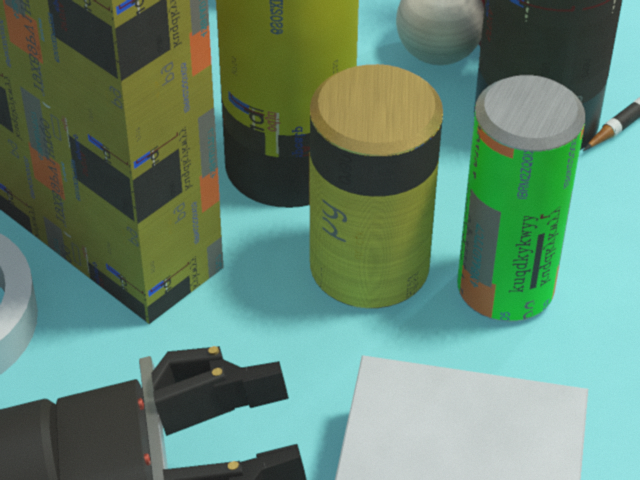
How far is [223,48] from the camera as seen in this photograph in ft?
2.731

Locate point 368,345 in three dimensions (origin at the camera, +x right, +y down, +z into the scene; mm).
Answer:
(26, 56, 822)

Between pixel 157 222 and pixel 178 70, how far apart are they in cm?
9.0

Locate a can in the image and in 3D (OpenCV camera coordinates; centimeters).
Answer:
[373, 184], at (2.6, -2.7, 76.6)

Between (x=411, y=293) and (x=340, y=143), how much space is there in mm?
119

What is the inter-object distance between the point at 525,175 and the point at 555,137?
24 millimetres

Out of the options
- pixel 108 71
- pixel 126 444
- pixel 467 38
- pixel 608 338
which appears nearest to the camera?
pixel 126 444

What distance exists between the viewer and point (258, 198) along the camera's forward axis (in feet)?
2.924

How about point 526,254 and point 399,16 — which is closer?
point 526,254

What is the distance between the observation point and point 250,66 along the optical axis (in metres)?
0.820

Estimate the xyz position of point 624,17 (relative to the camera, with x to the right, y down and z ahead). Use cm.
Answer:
(19.7, -14.4, 101.0)

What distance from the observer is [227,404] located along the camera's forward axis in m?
0.704

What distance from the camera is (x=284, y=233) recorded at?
87.7cm

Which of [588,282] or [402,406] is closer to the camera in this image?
[402,406]

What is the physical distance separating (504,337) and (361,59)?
237 millimetres

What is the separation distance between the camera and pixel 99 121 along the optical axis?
2.433 ft

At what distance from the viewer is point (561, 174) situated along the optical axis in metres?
0.755

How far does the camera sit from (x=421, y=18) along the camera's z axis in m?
0.939
